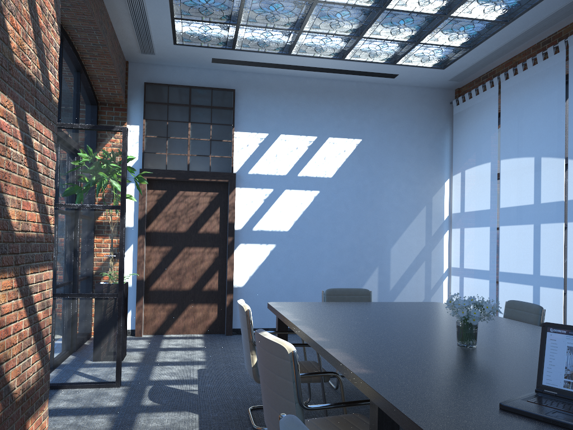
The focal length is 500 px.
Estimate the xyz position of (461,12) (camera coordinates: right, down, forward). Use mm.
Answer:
(1957, -2492, 5550)

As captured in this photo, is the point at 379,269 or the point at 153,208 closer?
the point at 153,208

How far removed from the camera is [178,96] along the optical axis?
7355 mm

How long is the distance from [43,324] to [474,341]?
282 cm

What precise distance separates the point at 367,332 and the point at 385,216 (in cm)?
493

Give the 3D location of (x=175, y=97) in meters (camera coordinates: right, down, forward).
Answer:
(-1.65, -2.04, 7.35)

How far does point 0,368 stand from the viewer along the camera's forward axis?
106 inches

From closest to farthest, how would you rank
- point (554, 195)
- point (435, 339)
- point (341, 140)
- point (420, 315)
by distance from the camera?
1. point (435, 339)
2. point (420, 315)
3. point (554, 195)
4. point (341, 140)

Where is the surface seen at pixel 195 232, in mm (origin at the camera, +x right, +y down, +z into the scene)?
(-1370, -41, 7473)

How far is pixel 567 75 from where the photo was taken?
6.27 m

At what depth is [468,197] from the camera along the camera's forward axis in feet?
24.9

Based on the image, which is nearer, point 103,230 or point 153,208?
point 103,230

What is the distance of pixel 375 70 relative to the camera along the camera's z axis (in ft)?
24.2

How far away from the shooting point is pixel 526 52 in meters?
6.49

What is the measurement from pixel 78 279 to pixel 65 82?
2.46 metres

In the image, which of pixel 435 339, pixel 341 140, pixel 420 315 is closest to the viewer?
pixel 435 339

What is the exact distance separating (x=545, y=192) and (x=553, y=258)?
2.60 feet

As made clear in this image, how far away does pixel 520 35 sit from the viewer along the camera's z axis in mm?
6059

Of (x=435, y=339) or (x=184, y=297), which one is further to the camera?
(x=184, y=297)

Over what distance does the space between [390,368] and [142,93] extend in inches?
246

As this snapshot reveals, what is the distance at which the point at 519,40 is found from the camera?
6208 millimetres

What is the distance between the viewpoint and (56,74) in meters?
3.61

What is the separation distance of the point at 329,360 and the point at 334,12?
4.41m
